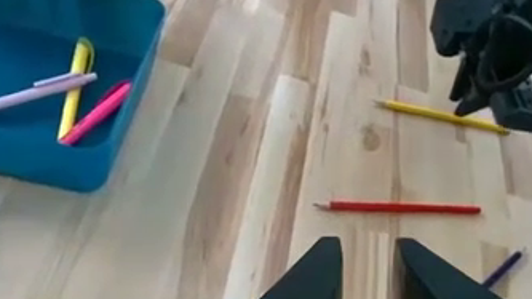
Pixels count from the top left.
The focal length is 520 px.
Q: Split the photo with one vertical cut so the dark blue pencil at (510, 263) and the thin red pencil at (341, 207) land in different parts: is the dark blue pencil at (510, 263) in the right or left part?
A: right
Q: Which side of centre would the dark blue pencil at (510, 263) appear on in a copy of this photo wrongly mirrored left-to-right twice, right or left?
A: right
